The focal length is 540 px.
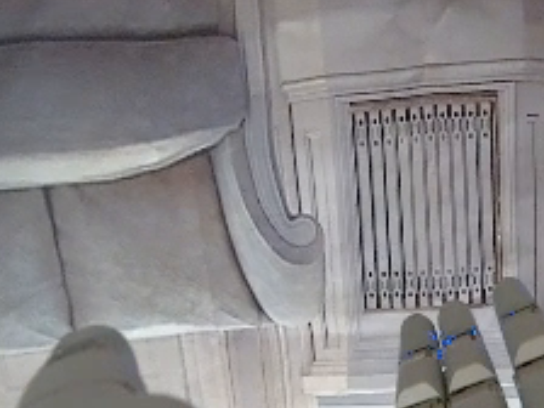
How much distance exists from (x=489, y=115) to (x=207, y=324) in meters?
0.34

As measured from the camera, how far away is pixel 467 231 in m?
0.49

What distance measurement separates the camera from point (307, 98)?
1.759 feet

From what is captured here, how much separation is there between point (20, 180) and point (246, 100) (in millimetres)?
227

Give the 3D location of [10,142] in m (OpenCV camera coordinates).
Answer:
(-0.232, -0.045, 0.598)

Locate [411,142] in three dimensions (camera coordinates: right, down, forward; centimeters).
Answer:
(13.2, -5.4, 50.7)

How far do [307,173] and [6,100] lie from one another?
0.931ft

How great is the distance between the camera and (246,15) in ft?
1.81

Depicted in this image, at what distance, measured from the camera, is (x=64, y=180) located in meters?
0.59

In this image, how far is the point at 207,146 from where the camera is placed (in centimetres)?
56.4

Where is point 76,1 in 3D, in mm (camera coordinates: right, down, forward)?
(-165, -162, 587)

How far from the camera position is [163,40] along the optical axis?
574 mm

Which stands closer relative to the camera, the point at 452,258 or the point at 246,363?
the point at 452,258

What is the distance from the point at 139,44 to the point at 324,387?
34.6 centimetres

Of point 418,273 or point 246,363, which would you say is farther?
point 246,363

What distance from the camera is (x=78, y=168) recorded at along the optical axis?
0.59 metres

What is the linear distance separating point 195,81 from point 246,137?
0.07m

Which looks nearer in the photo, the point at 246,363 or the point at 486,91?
the point at 486,91

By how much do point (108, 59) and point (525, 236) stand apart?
0.42m

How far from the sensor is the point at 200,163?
56.9 cm

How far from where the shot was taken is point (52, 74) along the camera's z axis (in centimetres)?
59.2
